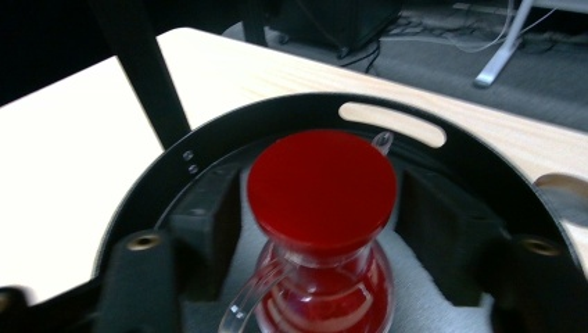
Compute the norm of the vector from the red lid at x=322, y=183 to the surface at x=420, y=53.
~186.2 cm
Relative to the red lid at x=322, y=183, how far back does the surface at x=420, y=276 sit?
~10.3 cm
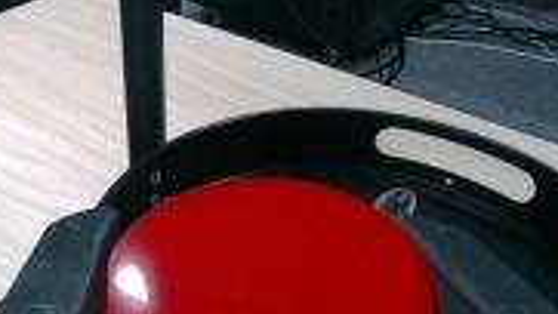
Compute the norm of the vector from the surface at x=322, y=72 to the red lid at x=269, y=303.
~45.4 cm
Relative to the red lid at x=269, y=303, how far back does the surface at x=322, y=72 sit?
~44.6 cm
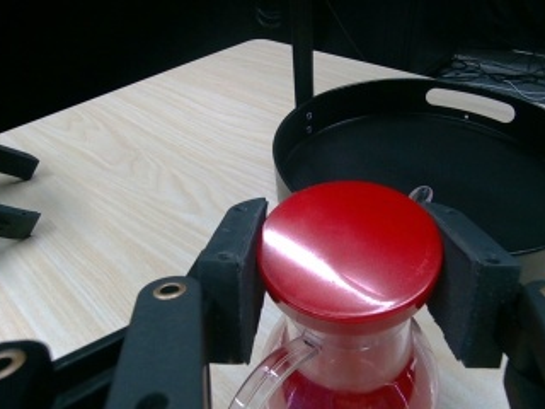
Compute the norm of the vector from the surface at x=309, y=41 to the red-lidded jar at x=349, y=247.
~28.1 cm
Relative to the surface at x=353, y=350, how far back does the surface at x=309, y=41 sit?
~23.7 cm
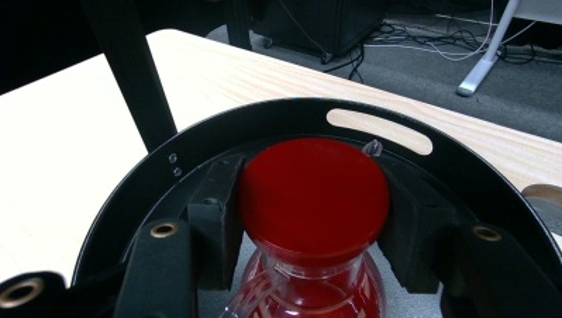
Compute the norm of the vector from the red lid at x=313, y=197 to the surface at x=375, y=76.
~166.2 cm
